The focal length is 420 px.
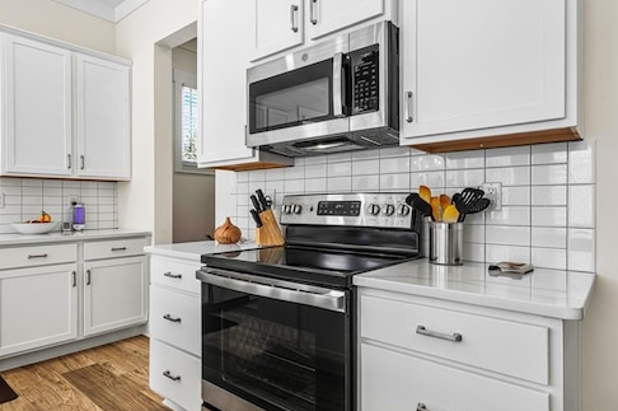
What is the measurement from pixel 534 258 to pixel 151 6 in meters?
3.30

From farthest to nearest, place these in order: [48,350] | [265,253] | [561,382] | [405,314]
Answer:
[48,350]
[265,253]
[405,314]
[561,382]

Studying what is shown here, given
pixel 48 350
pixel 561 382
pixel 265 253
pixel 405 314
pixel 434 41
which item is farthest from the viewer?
pixel 48 350

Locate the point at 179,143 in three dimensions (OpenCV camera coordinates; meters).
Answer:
(-1.23, -0.59, 3.96)

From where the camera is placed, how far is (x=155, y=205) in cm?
336

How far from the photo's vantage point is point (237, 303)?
5.43ft

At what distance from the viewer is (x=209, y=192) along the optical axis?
14.0 ft

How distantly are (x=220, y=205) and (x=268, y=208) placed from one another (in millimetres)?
578

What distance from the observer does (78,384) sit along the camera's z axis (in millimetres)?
2486

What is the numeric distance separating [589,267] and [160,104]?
3.07 metres

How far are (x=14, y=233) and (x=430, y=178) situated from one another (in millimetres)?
3042

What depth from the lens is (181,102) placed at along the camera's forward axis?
3.99m

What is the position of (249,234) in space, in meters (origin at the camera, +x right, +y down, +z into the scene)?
(-0.36, 0.18, 2.55)

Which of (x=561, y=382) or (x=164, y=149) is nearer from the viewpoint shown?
(x=561, y=382)

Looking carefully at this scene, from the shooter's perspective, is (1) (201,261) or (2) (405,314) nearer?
(2) (405,314)

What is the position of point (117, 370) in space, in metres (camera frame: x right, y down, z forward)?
(-1.28, 1.10, 2.72)

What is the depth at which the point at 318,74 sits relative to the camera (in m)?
1.80

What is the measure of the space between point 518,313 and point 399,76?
0.96 metres

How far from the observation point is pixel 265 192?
2502 millimetres

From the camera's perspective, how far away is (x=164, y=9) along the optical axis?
3.28m

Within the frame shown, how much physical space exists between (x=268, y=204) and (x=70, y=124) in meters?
1.92

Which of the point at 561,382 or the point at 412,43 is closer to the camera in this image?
the point at 561,382

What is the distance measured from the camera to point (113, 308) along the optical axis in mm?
3187
